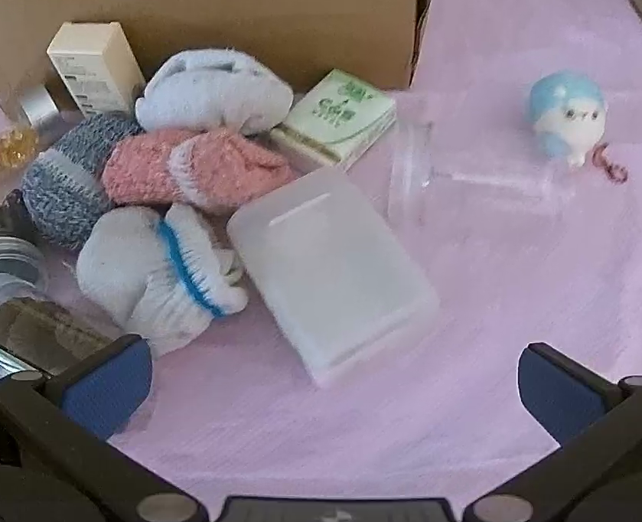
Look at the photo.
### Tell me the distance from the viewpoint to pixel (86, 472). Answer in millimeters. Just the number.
65

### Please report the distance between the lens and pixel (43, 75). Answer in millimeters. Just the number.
330

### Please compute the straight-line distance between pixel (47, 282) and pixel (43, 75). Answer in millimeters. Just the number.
148

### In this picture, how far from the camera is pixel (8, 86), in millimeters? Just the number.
338

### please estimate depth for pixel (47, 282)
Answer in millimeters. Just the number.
277

